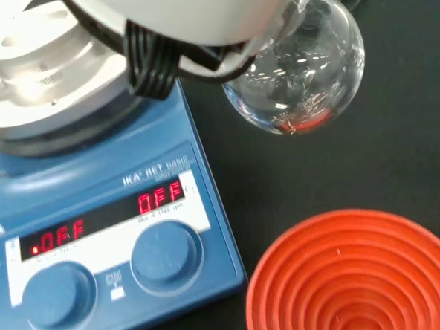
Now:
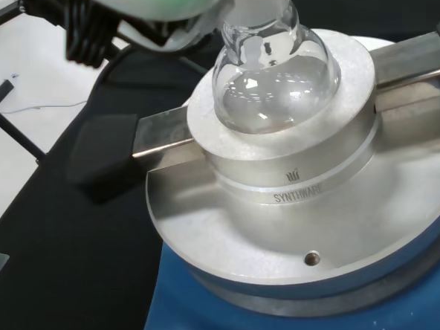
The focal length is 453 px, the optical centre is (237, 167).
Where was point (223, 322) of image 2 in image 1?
[17, 168]
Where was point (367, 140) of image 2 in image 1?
[87, 47]
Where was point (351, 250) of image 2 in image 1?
[75, 96]
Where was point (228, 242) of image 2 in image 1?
[10, 111]
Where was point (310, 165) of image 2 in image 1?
[50, 58]
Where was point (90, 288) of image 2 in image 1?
out of view
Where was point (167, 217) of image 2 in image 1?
out of view
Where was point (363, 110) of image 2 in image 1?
[76, 27]
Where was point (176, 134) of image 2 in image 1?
out of view
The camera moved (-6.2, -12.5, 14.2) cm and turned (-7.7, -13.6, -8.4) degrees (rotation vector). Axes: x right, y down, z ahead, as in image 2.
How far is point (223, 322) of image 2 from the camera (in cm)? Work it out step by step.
Same point in image 1: (17, 168)
Lens distortion: small
With the camera's turn undone = (17, 168) rotated by (7.7, 13.6, 8.4) degrees = (142, 86)
Parallax in y = 86 - 322 = -236 px
Pixels from centre = 86 - 167 = -81 px
Depth = (focal length * move down - pixels from centre * move ahead) / parallax = (453 * (-12.5) - (-81) * 14.2) / (-236) = (-5662.5 - (-1150.2)) / (-236) = -4512.3 / (-236) = 19.1 cm
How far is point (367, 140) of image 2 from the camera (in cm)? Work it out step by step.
Same point in image 1: (87, 47)
Lens distortion: small
With the camera's turn undone = (87, 47) rotated by (7.7, 13.6, 8.4) degrees = (218, -27)
Parallax in y = -27 - 140 = -167 px
Pixels from centre = -27 - 167 = -194 px
Depth = (focal length * move down - pixels from centre * move ahead) / parallax = (453 * (-12.5) - (-194) * 14.2) / (-167) = (-5662.5 - (-2754.8)) / (-167) = -2907.7 / (-167) = 17.4 cm
